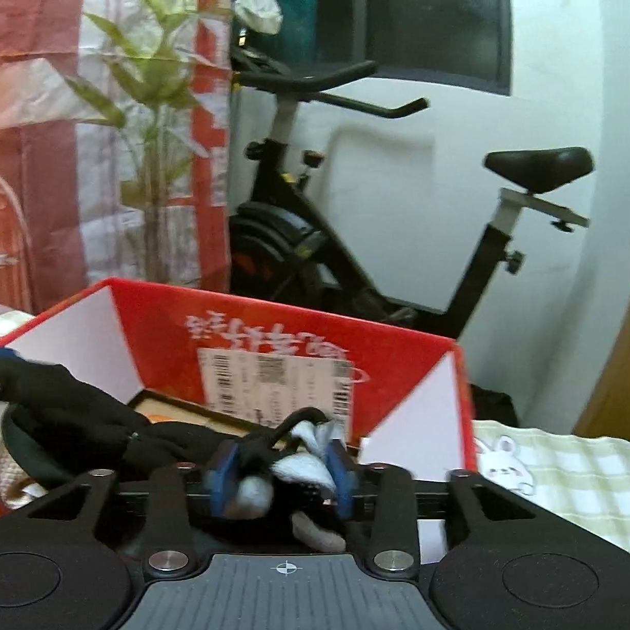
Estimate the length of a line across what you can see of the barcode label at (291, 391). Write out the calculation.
Actual size ≈ 13.0 cm
Edge pixels: (202, 381), (352, 398)
Size in the image = √((352 − 202)² + (398 − 381)²) = 151 px
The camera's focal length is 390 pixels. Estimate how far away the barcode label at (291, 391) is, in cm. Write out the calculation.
Depth = focal length × actual size / size in the image = 390 × 13.0 / 151 = 33.6 cm
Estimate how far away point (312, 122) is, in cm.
105.7
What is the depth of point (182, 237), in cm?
82.4
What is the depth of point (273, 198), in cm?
94.1
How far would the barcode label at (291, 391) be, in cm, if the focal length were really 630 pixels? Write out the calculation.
Depth = focal length × actual size / size in the image = 630 × 13.0 / 151 = 54.2 cm
